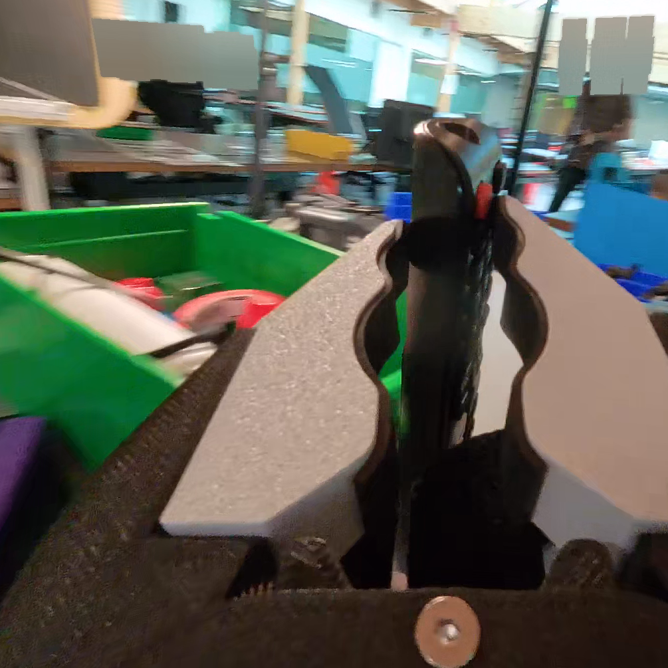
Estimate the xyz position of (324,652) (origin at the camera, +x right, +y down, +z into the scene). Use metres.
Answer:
(0.000, 0.028, 0.054)

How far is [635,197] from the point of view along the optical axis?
34.26 inches

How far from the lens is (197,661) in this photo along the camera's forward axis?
0.056 m

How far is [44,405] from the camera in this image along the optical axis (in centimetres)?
36.5

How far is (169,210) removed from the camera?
1.716ft

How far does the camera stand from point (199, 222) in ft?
1.785

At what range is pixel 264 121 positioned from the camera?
876 millimetres

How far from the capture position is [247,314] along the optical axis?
443 millimetres

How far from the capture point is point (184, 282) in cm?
52.2

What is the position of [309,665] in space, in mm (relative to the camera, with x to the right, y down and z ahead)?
(-1, 29, 54)

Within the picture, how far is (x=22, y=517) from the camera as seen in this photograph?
12.33 inches
